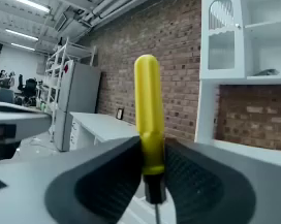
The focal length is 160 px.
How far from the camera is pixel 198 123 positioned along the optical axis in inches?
39.79

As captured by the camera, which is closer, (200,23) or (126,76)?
(200,23)

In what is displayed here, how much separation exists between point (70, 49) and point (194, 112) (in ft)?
8.635

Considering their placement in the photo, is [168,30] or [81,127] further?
[81,127]

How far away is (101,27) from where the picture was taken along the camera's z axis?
2.967 metres

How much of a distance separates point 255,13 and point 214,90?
70.4 cm

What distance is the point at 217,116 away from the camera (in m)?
1.209

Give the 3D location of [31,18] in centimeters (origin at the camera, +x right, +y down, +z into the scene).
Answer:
(-297.2, -222.3, 319.4)

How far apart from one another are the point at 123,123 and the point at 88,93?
3.151 ft

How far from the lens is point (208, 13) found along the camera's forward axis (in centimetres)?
88.6

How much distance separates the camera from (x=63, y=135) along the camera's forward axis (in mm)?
2414

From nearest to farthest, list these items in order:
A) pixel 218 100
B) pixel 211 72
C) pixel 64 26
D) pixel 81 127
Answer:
1. pixel 211 72
2. pixel 218 100
3. pixel 81 127
4. pixel 64 26

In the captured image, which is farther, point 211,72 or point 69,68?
point 69,68

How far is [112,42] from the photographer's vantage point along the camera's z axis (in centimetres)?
253.1

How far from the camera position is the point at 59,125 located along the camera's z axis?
2.513 m

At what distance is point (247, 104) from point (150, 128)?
3.925 ft

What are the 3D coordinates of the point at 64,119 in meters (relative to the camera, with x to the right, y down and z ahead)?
(-1.166, 0.149, 2.386)

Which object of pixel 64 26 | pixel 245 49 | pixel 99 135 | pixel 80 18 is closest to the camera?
pixel 245 49

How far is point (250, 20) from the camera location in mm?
843

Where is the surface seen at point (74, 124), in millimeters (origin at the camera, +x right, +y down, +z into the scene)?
(-851, 184, 2048)

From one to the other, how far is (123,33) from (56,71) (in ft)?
5.933

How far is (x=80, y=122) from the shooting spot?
5.858 feet

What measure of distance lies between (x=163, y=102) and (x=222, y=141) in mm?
737
